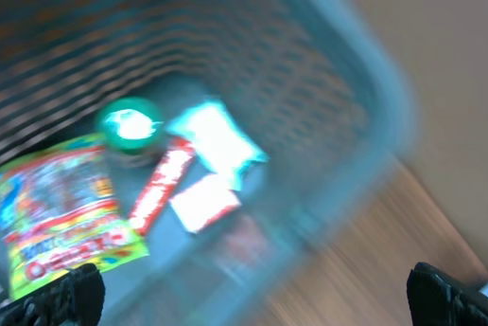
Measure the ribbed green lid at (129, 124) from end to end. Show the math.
True size ≈ 6.7 cm
Opposite edges: (106, 140), (156, 108)
Apparent size = √((156 − 106)² + (140 − 108)²) = 59 px
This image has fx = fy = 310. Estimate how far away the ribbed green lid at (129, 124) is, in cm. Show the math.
Distance = focal length × true size ÷ apparent size = 310 × 6.7 ÷ 59 = 35.2 cm
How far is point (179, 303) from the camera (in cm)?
41.8
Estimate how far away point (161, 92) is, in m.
0.46
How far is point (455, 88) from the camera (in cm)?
46.2
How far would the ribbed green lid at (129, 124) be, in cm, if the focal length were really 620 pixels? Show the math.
Distance = focal length × true size ÷ apparent size = 620 × 6.7 ÷ 59 = 70.4 cm
